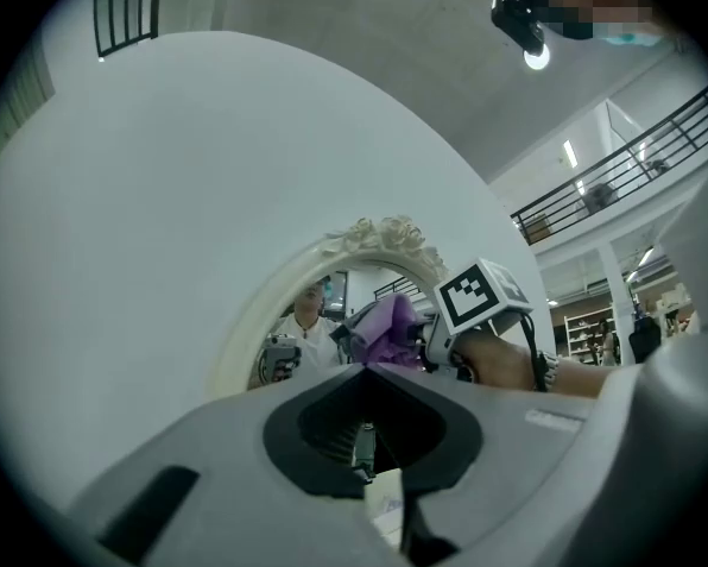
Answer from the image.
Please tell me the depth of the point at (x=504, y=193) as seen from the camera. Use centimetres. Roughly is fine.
Around 337 centimetres.
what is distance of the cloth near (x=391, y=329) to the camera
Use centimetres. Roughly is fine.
Around 28 centimetres.
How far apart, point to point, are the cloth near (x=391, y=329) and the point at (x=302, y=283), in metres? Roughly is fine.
Around 0.16 metres, point to point.
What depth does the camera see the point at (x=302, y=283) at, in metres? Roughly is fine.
It's about 0.24 metres away.
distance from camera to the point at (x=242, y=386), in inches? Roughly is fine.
The depth is 7 inches.
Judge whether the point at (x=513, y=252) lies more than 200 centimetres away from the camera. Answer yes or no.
No
